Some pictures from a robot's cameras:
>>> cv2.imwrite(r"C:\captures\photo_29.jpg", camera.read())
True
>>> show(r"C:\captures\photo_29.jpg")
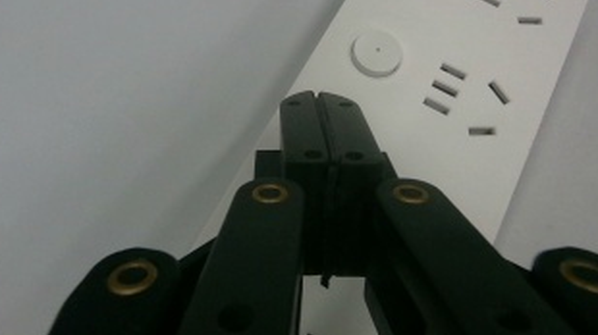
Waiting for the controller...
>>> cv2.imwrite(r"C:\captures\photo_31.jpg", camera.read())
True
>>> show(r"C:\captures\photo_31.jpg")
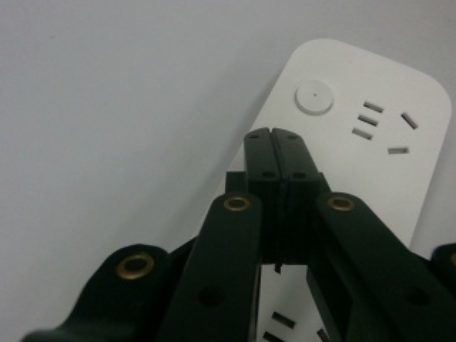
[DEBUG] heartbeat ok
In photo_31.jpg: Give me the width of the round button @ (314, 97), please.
around 0.015 m
